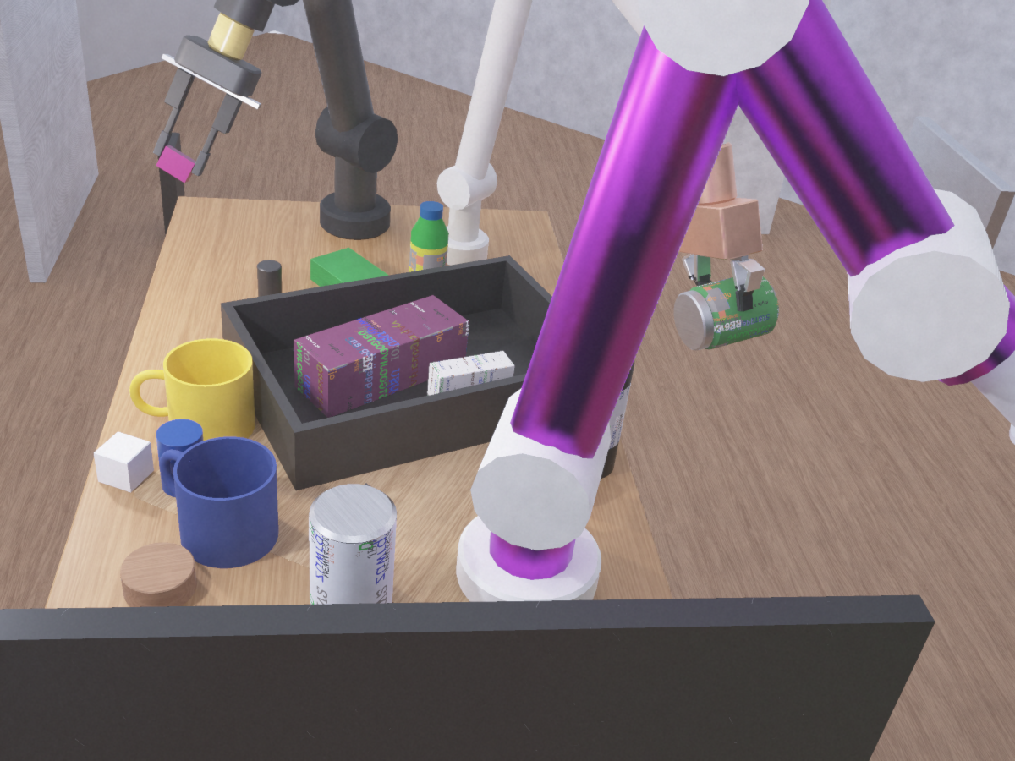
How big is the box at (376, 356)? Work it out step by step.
Physical span ≈ 21.0 cm
Opposite edges: (295, 383), (467, 328)
Span in the image = √((467 − 295)² + (383 − 328)²) = 181 px
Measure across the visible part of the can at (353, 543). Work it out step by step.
Physical span ≈ 7.1 cm
Opposite edges: (310, 544), (394, 543)
Span in the image = √((394 − 310)² + (544 − 543)²) = 84 px
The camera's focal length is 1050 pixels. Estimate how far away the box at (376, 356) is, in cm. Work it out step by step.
Depth = focal length × physical span / span in the image = 1050 × 21.0 / 181 = 121.8 cm
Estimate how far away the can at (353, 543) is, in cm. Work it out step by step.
Depth = focal length × physical span / span in the image = 1050 × 7.1 / 84 = 88.8 cm
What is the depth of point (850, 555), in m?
2.490
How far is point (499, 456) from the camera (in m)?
0.863
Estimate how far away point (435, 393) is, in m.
1.152
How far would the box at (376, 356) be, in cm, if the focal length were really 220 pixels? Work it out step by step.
Depth = focal length × physical span / span in the image = 220 × 21.0 / 181 = 25.5 cm
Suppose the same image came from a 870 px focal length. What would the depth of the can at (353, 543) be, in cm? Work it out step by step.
Depth = focal length × physical span / span in the image = 870 × 7.1 / 84 = 73.5 cm
